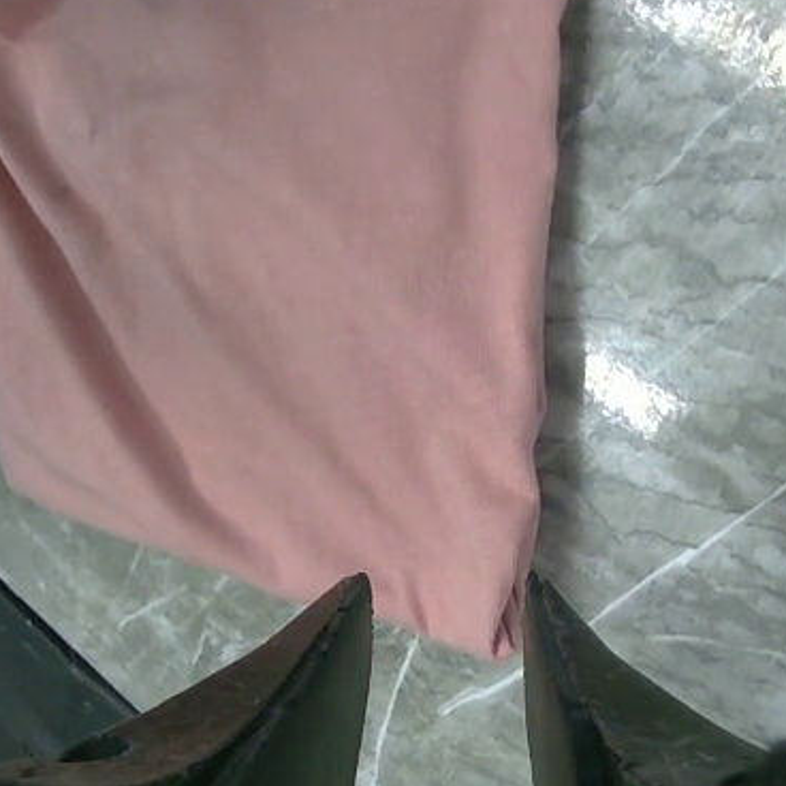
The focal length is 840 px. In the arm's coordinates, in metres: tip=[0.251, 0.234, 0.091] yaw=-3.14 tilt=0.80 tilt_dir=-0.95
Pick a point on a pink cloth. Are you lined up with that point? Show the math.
Pink cloth: pixel (259, 203)
Spot straight below the gripper: (615, 499)
Error right in the image ≈ -0.104 m
Error up in the image ≈ 0.075 m
Image right, in the arm's axes = (cos(yaw), sin(yaw)) = (cos(-3.14), sin(-3.14)) = (-1.000, -0.002)
Image up, in the arm's axes = (-sin(yaw), cos(yaw)) = (0.002, -1.000)
Move = error right × image right + error up × image up = -0.104 × (-1.000, -0.002) + 0.075 × (0.002, -1.000) = (0.104, -0.075) m
Goal = tip + move = (0.251, 0.234) + (0.104, -0.075) = (0.355, 0.159) m
Distance to move = √(0.104² + (-0.075)²) = 0.128 m
Lined up (within 0.02 m)? 0.128 ≥ 0.02, so no
